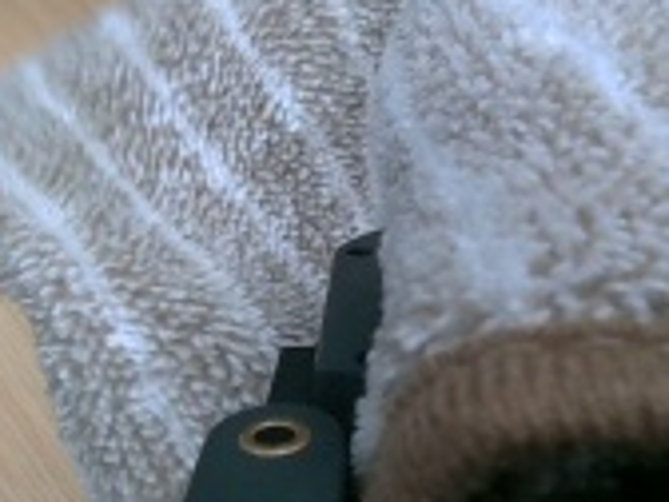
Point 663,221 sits 6.9 cm from the camera.
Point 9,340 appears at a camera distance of 17.9 cm.
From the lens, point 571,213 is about 7.2 cm away.
